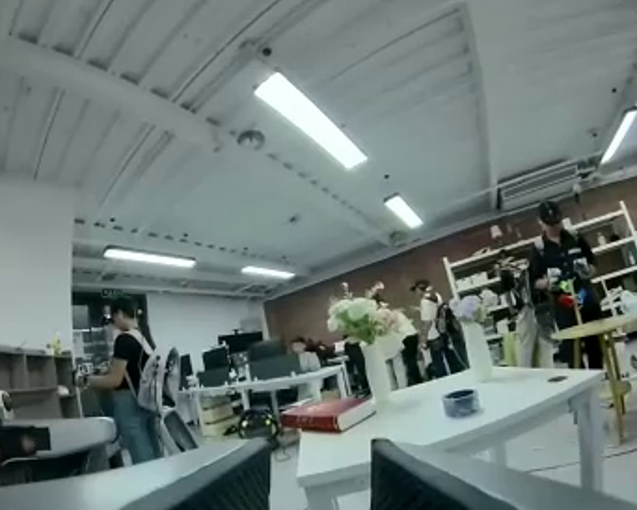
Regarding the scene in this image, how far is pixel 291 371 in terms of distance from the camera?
2.790 meters

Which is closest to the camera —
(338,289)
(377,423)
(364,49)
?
(377,423)

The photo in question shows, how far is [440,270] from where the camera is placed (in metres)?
4.537

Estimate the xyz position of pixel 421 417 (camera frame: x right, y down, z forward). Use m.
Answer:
(0.272, 0.415, 0.626)

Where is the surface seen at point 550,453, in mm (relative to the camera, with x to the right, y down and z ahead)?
(1486, 1182, 1189)

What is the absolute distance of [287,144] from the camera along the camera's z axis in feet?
8.785

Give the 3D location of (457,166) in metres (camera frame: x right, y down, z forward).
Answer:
(1.841, -1.228, 3.565)

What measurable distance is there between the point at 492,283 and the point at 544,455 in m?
3.198

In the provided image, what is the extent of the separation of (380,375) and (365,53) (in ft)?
7.044

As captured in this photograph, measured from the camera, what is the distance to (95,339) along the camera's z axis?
385.3 centimetres

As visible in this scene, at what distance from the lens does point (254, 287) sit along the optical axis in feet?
16.652

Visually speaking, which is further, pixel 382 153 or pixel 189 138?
pixel 382 153

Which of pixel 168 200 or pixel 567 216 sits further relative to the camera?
pixel 567 216

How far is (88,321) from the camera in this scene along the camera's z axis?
3.856 m

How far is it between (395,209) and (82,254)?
431.4 cm

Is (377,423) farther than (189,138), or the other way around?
(189,138)

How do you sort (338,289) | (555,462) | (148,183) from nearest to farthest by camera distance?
(555,462) → (148,183) → (338,289)

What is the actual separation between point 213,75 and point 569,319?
119.39 inches

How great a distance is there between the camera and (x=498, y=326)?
3655 mm

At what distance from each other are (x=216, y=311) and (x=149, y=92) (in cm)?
394.8

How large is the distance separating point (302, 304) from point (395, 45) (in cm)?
426.4

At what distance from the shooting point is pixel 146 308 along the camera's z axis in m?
4.169

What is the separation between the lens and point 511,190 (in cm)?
399.8
